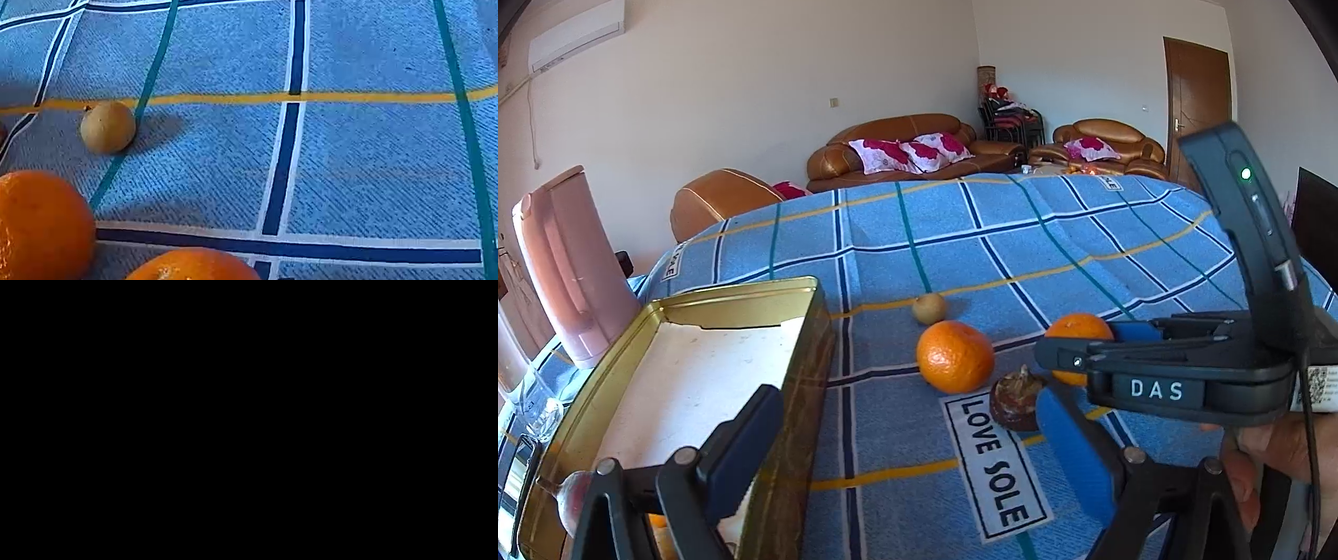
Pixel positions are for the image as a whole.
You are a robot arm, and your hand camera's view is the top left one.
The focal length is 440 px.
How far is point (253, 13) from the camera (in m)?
0.234
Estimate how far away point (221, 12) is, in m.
0.242
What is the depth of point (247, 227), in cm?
15.7
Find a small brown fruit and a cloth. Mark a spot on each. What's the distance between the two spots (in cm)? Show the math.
Small brown fruit: at (107, 128), depth: about 19.4 cm
Cloth: at (395, 185), depth: about 14.9 cm
Gap across the image: about 11.5 cm
Depth gap = 19.4 - 14.9 = 4.5 cm
Distance = sqrt(gap across the image^2 + depth gap^2) = sqrt(11.5^2 + 4.5^2) = 12.3 cm
